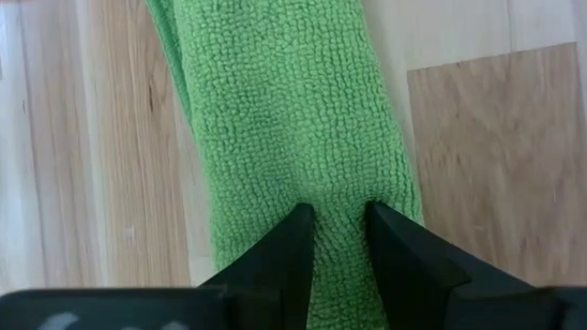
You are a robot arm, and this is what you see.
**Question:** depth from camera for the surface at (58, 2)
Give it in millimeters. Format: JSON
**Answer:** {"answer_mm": 135}

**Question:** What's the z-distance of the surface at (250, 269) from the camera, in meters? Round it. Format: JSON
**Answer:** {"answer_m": 0.07}

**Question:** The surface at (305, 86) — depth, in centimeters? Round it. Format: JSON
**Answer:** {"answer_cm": 11}

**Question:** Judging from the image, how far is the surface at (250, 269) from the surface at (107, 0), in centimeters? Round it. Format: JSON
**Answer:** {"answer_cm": 12}

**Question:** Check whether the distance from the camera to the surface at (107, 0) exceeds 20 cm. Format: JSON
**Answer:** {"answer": false}

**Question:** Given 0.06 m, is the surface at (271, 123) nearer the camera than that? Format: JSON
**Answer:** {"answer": false}

